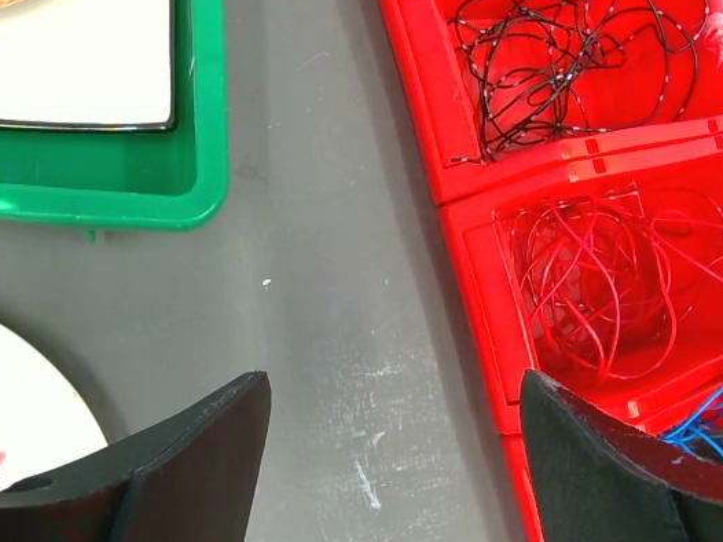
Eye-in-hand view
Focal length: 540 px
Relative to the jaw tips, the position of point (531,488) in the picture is lower.
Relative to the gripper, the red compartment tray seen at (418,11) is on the right.
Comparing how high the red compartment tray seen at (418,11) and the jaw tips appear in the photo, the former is higher.
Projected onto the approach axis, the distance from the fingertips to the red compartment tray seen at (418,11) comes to 19.9 cm.
